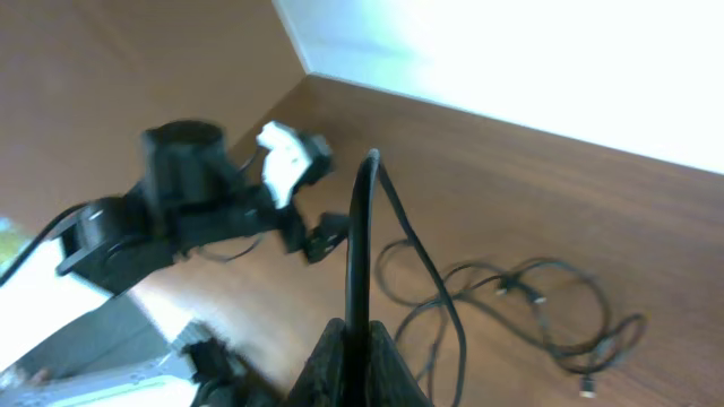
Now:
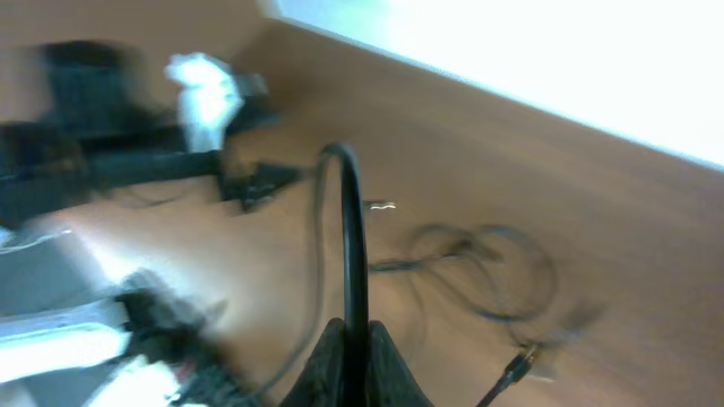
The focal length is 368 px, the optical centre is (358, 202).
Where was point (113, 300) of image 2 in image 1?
[184, 352]
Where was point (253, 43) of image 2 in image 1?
[288, 99]
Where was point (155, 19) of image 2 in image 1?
[202, 86]
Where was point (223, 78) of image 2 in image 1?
[291, 141]
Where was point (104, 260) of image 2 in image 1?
[158, 312]
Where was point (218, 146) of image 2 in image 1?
[285, 202]
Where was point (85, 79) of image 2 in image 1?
[186, 154]
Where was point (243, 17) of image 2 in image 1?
[278, 77]
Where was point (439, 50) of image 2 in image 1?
[467, 93]
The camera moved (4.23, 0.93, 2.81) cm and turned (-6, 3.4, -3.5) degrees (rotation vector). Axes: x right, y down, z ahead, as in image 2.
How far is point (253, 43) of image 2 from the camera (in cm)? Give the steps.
In image 1: (288, 99)
Lens distortion: small
With the camera's turn undone = (288, 99) rotated by (6, -3.4, 3.5) degrees = (270, 49)
Disparity in x = 270 − 253 = 17 px
Pixels from centre = 270 − 358 = -88 px
Depth = (focal length × move right − pixels from centre × move ahead) / disparity = (368 × 4.23 − (-88) × 2.81) / 17 = (1556.64 − (-247.28)) / 17 = 1803.92 / 17 = 106.1 cm
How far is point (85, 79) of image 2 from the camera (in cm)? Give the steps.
In image 1: (186, 154)
Lens distortion: small
With the camera's turn undone = (186, 154) rotated by (6, -3.4, 3.5) degrees = (159, 100)
Disparity in x = 159 − 85 = 74 px
Pixels from centre = 159 − 358 = -199 px
Depth = (focal length × move right − pixels from centre × move ahead) / disparity = (368 × 4.23 − (-199) × 2.81) / 74 = (1556.64 − (-559.19)) / 74 = 2115.83 / 74 = 28.6 cm
